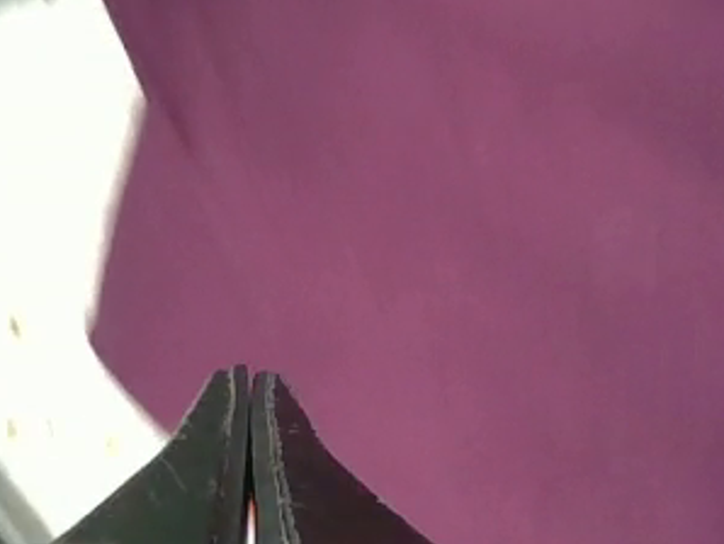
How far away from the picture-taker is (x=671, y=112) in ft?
0.741

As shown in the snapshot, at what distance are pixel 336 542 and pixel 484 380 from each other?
0.191 m

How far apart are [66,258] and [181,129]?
17.4cm

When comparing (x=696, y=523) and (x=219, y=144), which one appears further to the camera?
(x=219, y=144)

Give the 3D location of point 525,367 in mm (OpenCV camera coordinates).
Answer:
(43, 25, 259)

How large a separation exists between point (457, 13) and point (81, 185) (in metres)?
0.256

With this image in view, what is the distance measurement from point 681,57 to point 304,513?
170 millimetres

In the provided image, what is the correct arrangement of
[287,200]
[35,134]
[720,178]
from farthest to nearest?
[35,134] → [287,200] → [720,178]

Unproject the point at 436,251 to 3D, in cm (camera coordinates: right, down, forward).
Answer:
(2.0, -0.6, 27.4)

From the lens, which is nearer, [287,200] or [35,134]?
[287,200]

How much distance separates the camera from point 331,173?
11.53 inches

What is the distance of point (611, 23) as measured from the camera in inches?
9.09

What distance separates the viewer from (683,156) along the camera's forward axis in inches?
8.88

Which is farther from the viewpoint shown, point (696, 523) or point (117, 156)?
point (117, 156)

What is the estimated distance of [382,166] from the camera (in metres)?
0.281

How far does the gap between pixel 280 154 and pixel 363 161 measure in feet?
0.105

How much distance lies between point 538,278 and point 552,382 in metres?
0.027

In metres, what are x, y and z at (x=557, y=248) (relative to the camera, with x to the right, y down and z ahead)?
(0.049, -0.006, 0.250)

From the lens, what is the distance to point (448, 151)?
0.267 metres

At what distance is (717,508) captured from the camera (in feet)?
0.764

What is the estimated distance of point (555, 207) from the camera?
24.9 centimetres

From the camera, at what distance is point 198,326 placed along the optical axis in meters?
0.338

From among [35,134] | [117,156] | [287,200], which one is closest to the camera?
[287,200]
